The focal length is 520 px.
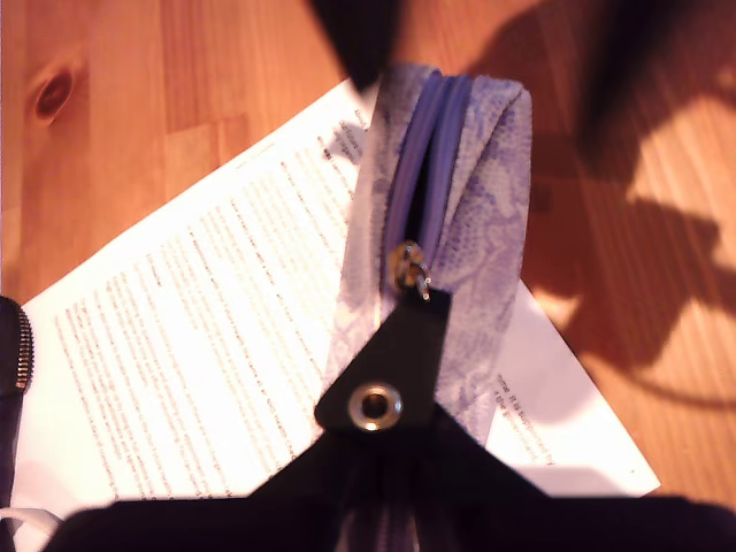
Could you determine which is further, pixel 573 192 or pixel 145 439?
pixel 145 439

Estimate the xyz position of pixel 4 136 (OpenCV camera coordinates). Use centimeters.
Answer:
(-21.3, -8.4, 29.9)

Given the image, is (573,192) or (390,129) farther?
(573,192)

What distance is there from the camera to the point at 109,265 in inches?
10.15

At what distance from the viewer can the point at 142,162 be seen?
26.7cm

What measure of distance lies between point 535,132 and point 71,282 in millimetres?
232

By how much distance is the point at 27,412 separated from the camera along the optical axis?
0.832 ft

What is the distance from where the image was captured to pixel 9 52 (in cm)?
31.2

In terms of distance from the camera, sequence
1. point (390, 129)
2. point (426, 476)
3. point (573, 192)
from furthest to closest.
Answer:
point (573, 192), point (390, 129), point (426, 476)

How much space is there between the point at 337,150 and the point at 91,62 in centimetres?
16.3

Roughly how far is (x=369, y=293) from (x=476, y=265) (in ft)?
0.100

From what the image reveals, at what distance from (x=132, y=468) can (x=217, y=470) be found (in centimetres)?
4.3

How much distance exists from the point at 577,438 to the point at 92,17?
33.2cm

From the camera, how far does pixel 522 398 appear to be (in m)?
0.192

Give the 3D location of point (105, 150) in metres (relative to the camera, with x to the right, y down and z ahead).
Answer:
(-0.142, -0.070, 0.275)

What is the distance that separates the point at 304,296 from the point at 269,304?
1.6 centimetres

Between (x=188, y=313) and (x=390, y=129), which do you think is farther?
(x=188, y=313)

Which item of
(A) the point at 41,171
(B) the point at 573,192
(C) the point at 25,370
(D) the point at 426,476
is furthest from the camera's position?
(A) the point at 41,171

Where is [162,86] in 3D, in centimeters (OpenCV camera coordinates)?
(-11.1, -10.2, 27.3)

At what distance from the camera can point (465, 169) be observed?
135 mm

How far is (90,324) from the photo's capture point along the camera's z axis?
25.3cm

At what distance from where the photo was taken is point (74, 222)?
0.271 m

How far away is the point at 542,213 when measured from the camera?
0.206 metres
